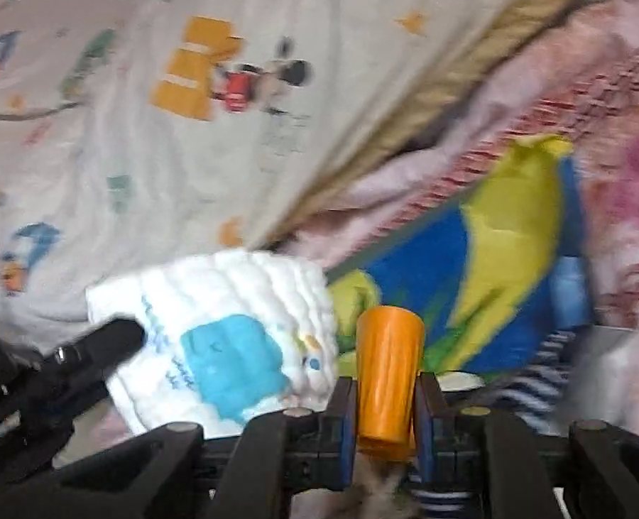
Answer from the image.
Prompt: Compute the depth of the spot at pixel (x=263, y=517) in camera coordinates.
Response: 6.3 cm

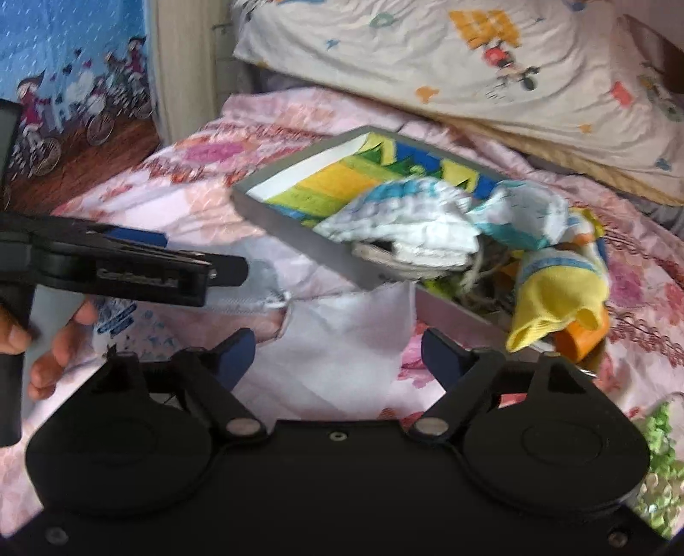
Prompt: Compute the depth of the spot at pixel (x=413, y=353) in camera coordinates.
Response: 23.9 cm

